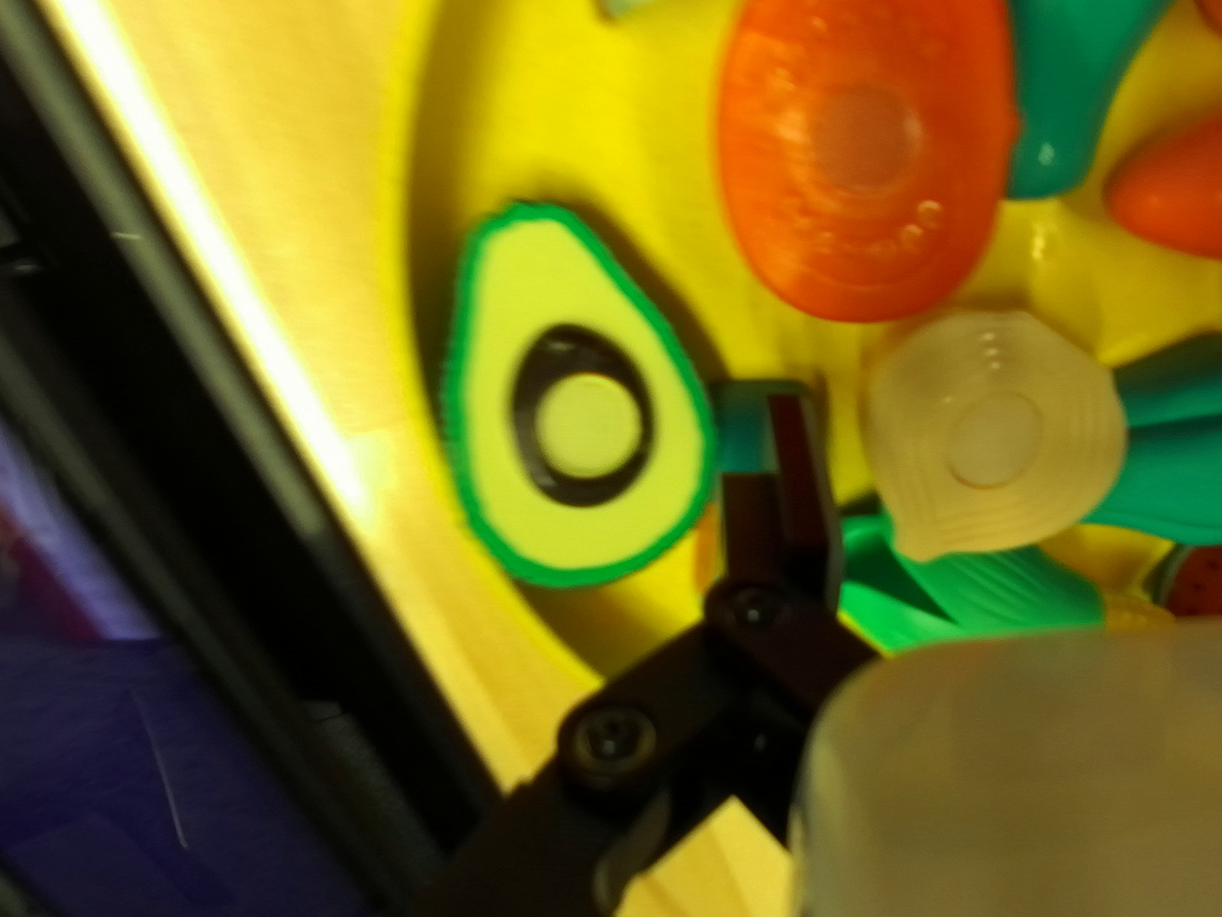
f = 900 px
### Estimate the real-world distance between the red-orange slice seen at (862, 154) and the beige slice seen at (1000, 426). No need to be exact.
approx. 58 mm

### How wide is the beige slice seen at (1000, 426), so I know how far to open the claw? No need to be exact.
approx. 48 mm

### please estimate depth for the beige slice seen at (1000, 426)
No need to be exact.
approx. 167 mm

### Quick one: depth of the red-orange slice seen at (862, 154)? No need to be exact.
approx. 140 mm

